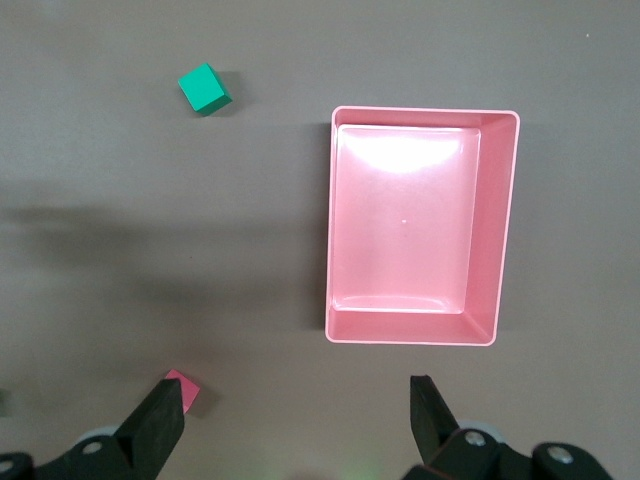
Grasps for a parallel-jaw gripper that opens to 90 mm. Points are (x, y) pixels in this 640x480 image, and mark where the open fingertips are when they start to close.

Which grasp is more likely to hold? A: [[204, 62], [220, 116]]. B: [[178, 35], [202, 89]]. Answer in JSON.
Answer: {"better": "A", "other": "finger_hits_object"}

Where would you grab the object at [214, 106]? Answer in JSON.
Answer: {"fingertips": [[187, 103], [229, 79]]}

